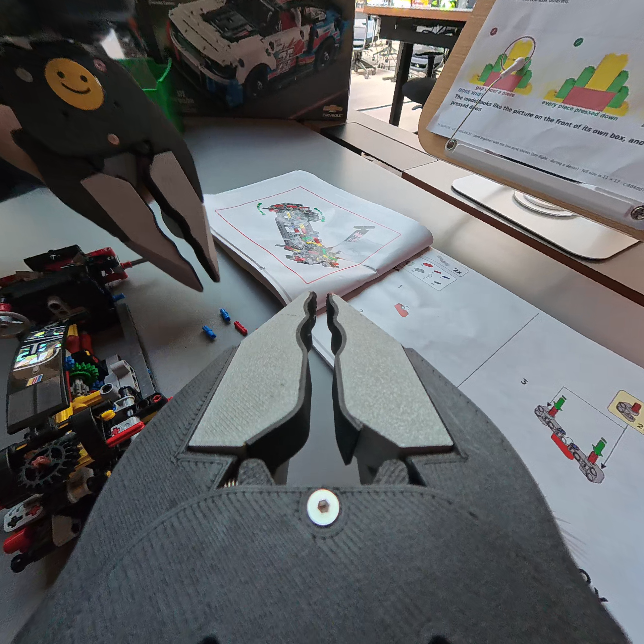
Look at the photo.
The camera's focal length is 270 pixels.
Question: What's the distance to the sheet stand at 543,195 from the camera position?
Answer: 26.9 cm

Question: Report the depth difference of pixel 352,139 with respect to pixel 612,386.
Answer: 34.4 cm

Question: From this vantage point, how far off is the box at 258,59?
Answer: 54.3 cm

Question: which one is more distant pixel 641,315 or pixel 18,108
Answer: pixel 641,315

Question: Which object lies further away from the lens, pixel 532,30 or pixel 585,330?
Answer: pixel 532,30

